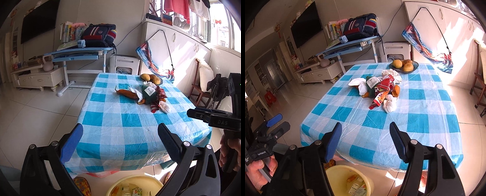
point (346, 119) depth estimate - 255 millimeters
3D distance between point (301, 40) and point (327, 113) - 2324 millimeters
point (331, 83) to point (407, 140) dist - 1595 millimeters
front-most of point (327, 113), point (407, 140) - Point (407, 140)
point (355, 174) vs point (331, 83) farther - Point (331, 83)
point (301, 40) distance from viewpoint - 1424 millimeters
